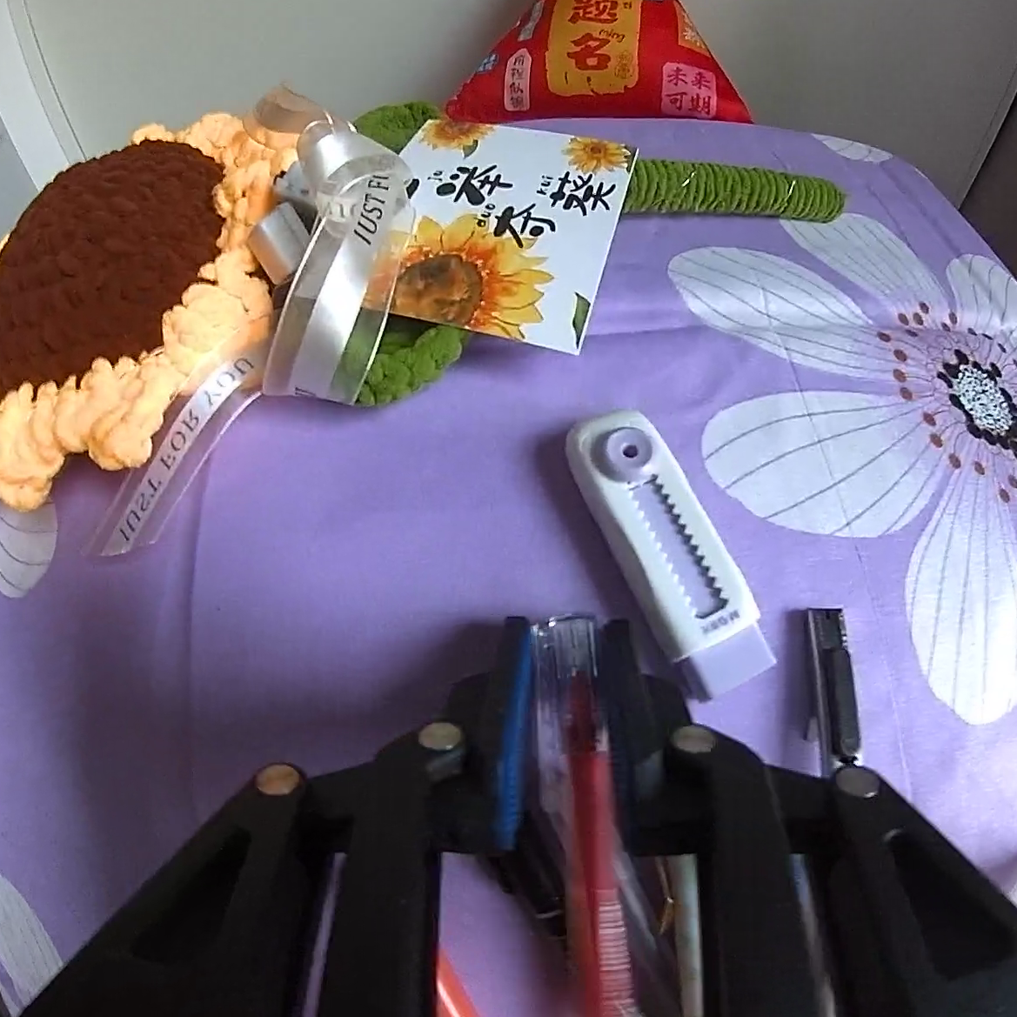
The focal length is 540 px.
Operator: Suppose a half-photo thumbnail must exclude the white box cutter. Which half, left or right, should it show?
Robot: left
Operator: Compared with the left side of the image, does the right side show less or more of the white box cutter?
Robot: more
